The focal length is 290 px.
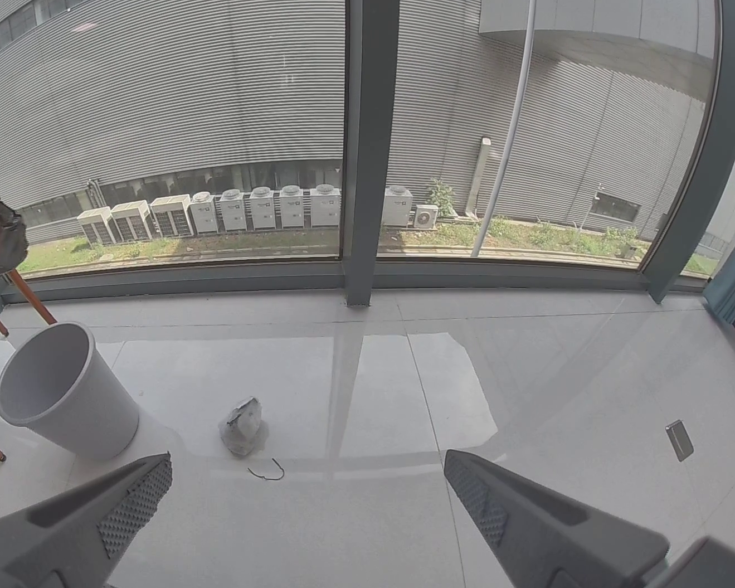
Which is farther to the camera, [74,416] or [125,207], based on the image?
[125,207]

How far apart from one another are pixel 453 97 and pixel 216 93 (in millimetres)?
589

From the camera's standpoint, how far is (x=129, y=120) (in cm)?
51.6

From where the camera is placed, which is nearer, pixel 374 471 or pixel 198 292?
pixel 374 471

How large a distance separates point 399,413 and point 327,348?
0.769 feet

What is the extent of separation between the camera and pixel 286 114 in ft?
2.048

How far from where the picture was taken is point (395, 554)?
0.386 m

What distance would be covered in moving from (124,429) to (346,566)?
1.641 feet

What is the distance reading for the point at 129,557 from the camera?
26.9 cm

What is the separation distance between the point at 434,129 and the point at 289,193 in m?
0.428

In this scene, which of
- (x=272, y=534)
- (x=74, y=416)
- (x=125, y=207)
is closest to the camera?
(x=74, y=416)

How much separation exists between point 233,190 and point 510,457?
3.052 feet

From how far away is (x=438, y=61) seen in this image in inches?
24.37

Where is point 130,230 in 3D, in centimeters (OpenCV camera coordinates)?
(-71.0, -21.2, 68.7)

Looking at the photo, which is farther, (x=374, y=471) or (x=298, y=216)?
(x=298, y=216)

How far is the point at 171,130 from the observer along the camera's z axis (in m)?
0.569

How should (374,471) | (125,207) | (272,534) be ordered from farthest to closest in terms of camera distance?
(125,207) > (374,471) > (272,534)

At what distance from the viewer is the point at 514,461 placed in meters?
0.540

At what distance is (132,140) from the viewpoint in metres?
0.548

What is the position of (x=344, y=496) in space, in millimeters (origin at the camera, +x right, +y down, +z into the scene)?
(-28, 364, 451)

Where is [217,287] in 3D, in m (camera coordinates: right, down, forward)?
(-0.449, -0.025, 0.791)

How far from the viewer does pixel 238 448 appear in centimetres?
47.6

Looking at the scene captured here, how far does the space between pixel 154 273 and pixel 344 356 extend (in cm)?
65.9
